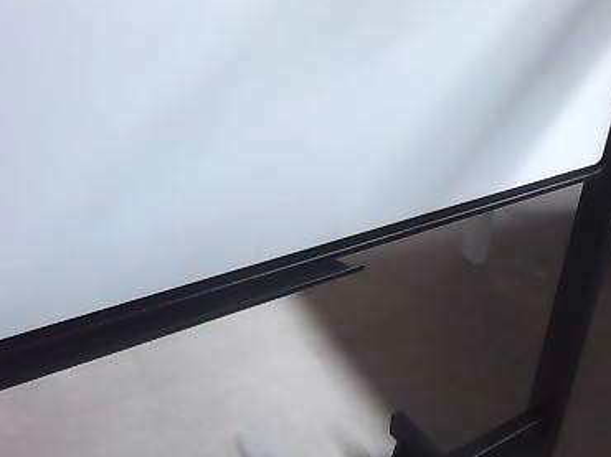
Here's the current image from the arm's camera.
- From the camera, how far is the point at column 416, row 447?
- About 1223mm.
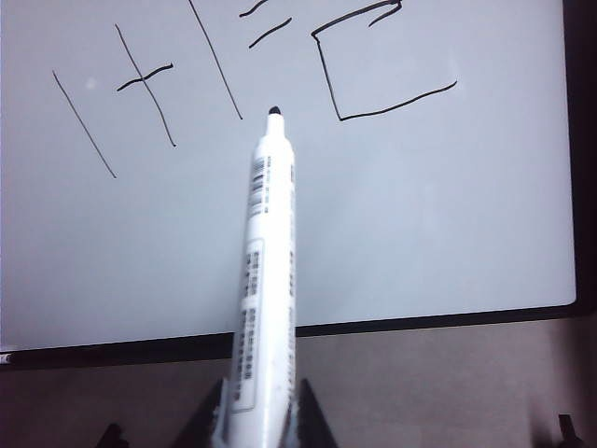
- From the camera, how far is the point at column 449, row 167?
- About 356mm.
